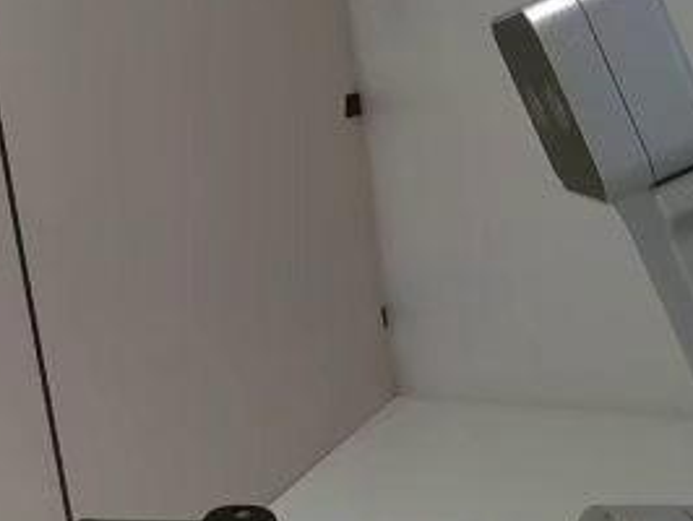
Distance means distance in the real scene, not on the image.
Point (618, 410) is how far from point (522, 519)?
About 155 millimetres

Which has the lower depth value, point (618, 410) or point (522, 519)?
Point (522, 519)

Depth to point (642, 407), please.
About 799 millimetres

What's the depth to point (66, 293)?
About 530 millimetres

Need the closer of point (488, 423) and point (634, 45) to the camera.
Point (634, 45)

